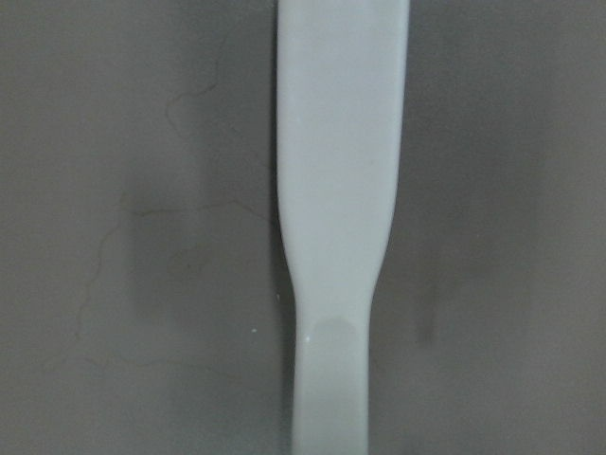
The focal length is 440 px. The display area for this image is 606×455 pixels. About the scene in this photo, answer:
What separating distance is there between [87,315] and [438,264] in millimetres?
161

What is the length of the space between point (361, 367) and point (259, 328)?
51 mm

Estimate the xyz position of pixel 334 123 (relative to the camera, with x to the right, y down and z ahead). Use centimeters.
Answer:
(1.1, -3.8, 16.2)

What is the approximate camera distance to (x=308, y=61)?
16.0cm

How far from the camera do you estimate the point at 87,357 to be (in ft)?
0.662

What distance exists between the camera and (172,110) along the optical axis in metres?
0.185

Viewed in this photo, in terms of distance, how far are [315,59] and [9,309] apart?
0.569ft

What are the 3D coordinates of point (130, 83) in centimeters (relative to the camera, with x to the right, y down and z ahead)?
(-7.3, -5.9, 18.3)

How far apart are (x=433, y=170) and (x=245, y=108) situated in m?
0.085

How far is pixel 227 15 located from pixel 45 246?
0.417 feet

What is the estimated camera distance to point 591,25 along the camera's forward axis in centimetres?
18.3

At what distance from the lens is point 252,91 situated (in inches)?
7.26

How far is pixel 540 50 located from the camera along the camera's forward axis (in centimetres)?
18.4

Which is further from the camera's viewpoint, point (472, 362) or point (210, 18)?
point (472, 362)

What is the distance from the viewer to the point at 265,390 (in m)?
0.206

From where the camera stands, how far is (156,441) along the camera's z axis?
20.9 centimetres

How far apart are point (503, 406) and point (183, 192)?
0.181 m

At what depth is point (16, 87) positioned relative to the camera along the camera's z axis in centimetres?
18.2

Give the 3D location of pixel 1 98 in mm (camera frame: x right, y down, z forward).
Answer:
(-127, -54, 183)

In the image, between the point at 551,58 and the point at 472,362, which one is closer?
the point at 551,58
